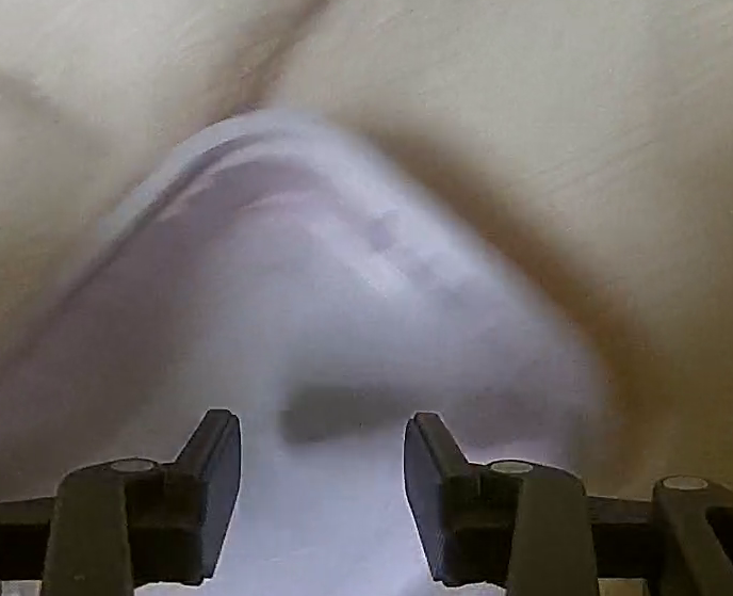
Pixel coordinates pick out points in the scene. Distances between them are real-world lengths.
The segment joining pixel (x=6, y=563) and pixel (x=163, y=237) has a length of 4.0 in.
From the look of it, pixel (x=41, y=541) is 3.3 in from the camera.
Comparing pixel (x=93, y=124) with pixel (x=163, y=237), the object at greater depth is pixel (x=93, y=124).
The camera sees pixel (x=489, y=548) at a depth of 3.8 in.
The range from the camera to pixel (x=343, y=197) is 6.7 in.
